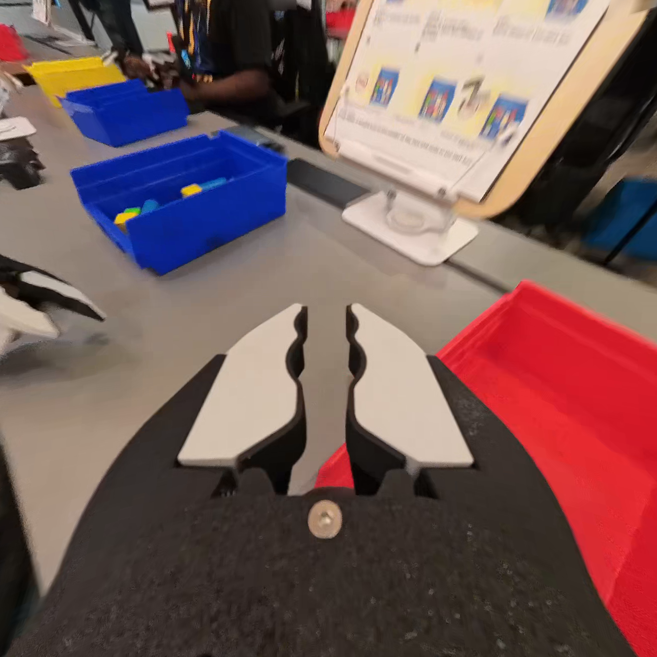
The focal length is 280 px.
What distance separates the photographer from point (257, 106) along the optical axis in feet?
3.949

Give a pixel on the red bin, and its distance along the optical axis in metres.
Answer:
[551, 409], 0.306 metres

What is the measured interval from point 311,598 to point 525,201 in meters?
1.670

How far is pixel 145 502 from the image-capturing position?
0.055m

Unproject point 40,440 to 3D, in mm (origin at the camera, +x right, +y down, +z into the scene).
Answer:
(-296, 116, 283)

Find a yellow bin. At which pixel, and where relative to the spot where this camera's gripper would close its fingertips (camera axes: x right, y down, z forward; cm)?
[71, 74], offset (-97.7, -95.5, 90.5)

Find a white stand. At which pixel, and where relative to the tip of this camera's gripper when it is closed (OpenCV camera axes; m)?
(426, 231), offset (0.186, -0.173, 0.375)

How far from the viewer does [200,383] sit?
0.083m

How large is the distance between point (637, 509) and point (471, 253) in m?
0.379

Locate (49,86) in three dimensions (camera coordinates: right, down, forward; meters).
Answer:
(-1.043, -0.903, 1.030)

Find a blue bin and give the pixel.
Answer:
(199,227)

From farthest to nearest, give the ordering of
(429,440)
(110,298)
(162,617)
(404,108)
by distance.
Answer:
(110,298) → (404,108) → (429,440) → (162,617)

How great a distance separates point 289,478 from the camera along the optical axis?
0.864ft

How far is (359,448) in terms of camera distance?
7.2 centimetres

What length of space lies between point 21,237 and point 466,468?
0.755m

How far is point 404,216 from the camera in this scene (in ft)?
1.767

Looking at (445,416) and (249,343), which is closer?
(445,416)

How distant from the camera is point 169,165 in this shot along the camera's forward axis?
1.727 feet

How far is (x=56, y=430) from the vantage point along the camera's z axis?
0.290 metres

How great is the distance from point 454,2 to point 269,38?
3.705 feet

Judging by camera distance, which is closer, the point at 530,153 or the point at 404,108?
the point at 530,153
